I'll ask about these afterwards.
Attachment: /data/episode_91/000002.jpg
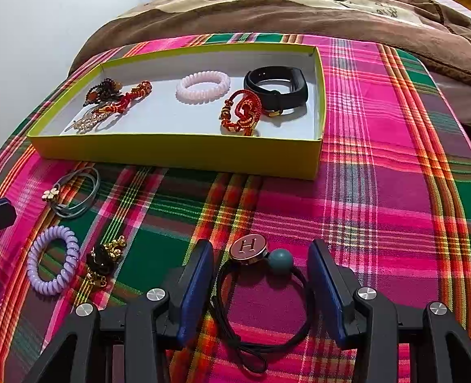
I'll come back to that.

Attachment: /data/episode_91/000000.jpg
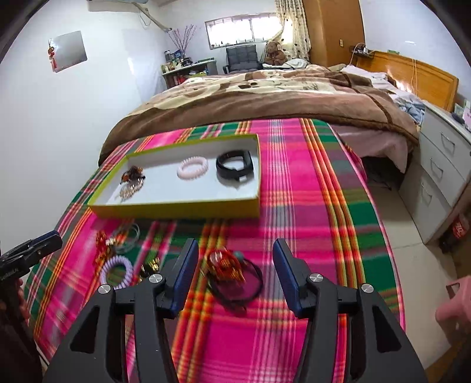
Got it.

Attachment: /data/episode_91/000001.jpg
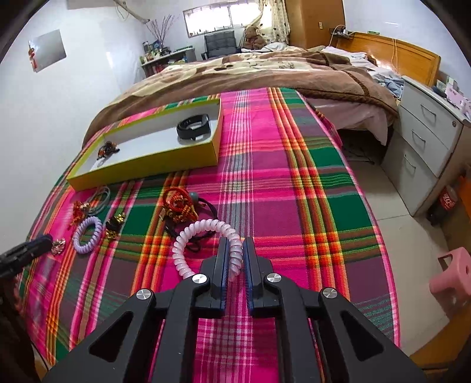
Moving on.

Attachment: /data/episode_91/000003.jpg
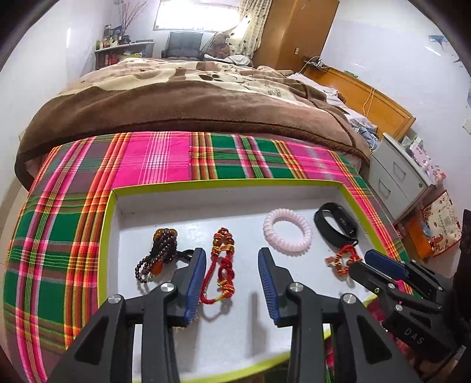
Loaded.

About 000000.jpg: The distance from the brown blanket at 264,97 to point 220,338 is eight hundred sixty-eight millimetres.
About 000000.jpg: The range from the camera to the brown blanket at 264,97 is seven hundred forty-one millimetres.
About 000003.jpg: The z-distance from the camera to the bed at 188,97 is five hundred twenty-three millimetres.
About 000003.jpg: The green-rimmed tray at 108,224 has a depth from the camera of one hundred sixteen millimetres.
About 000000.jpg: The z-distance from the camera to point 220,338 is one hundred eighteen millimetres.
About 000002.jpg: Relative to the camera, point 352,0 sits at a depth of seven hundred ten millimetres.
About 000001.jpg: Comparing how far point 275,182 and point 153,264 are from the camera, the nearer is point 153,264.
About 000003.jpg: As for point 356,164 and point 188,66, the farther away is point 188,66.
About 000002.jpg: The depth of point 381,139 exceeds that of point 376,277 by fifty-six millimetres.
